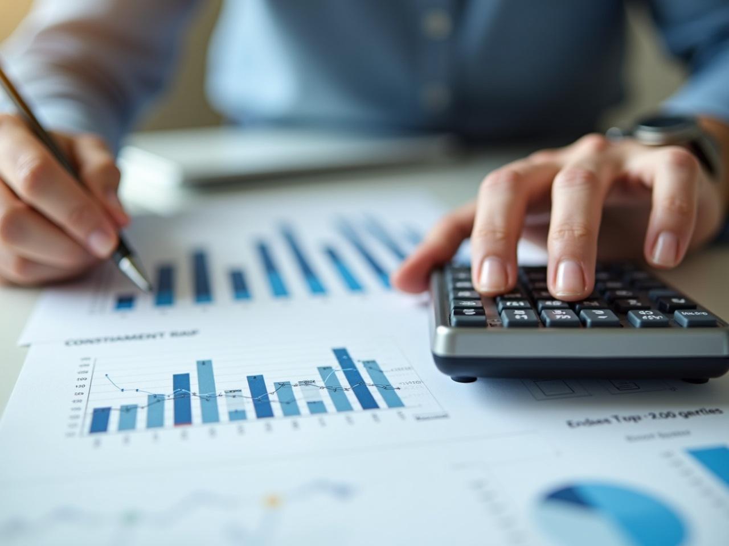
Q1. What does the calculator key at column 695, row 318 measure lengthwise in millimetres?
A1. Roughly 17 mm.

Q2. Distance of the wristwatch at column 676, row 137 from the lens in millimetres?
A2. Roughly 562 mm.

Q3. For this image, determine the depth of the calculator key at column 695, row 318. Measure in millimetres.
A3. Roughly 415 mm.

